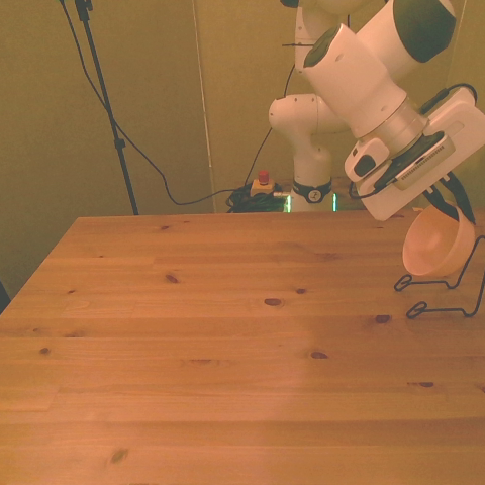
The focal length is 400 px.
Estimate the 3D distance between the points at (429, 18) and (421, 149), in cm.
16.2
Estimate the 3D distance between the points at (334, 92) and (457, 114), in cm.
16.7
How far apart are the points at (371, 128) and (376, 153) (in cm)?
3.5
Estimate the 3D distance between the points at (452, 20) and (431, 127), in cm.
13.4
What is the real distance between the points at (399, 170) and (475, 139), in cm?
10.3
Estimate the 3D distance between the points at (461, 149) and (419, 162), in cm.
5.5
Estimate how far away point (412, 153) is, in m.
0.55
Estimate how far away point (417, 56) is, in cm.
54.1
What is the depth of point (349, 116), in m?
0.54
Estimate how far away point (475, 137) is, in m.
0.54
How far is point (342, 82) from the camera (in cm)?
51.2
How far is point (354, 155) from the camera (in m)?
0.59
